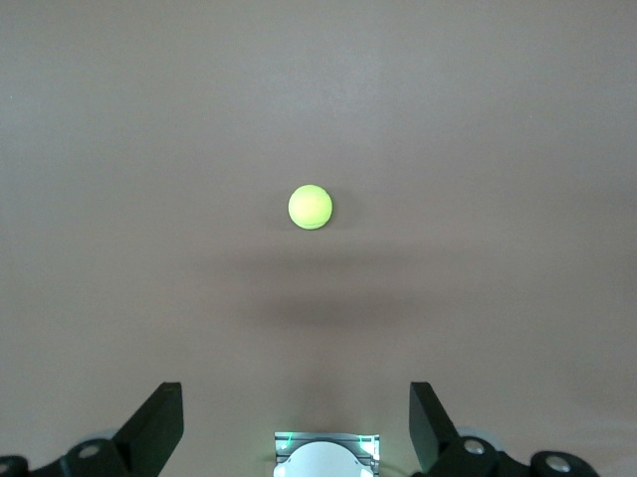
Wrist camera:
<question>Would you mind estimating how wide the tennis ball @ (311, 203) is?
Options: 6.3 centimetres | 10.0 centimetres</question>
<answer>6.3 centimetres</answer>
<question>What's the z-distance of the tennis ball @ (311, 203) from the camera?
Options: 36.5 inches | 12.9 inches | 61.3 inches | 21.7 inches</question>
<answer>21.7 inches</answer>
